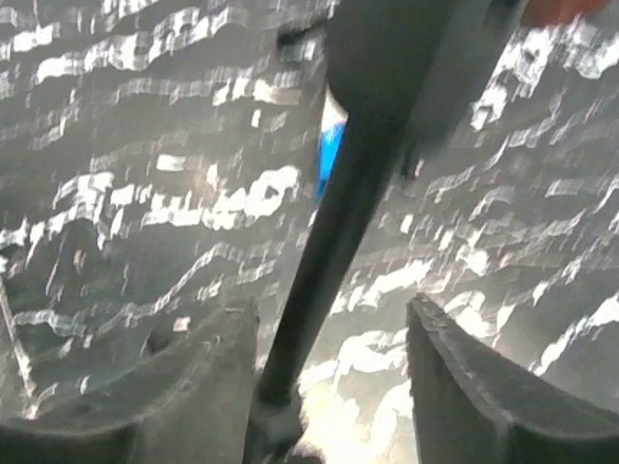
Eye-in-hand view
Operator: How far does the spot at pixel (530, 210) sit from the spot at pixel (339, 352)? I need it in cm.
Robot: Approx. 18.4 centimeters
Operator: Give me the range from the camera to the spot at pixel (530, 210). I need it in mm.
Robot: Approx. 415 millimeters
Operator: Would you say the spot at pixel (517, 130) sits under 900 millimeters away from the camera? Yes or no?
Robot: Yes
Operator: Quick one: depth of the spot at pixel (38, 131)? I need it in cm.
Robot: Approx. 40.4 centimeters
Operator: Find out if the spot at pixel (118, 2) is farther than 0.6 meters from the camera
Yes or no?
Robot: No
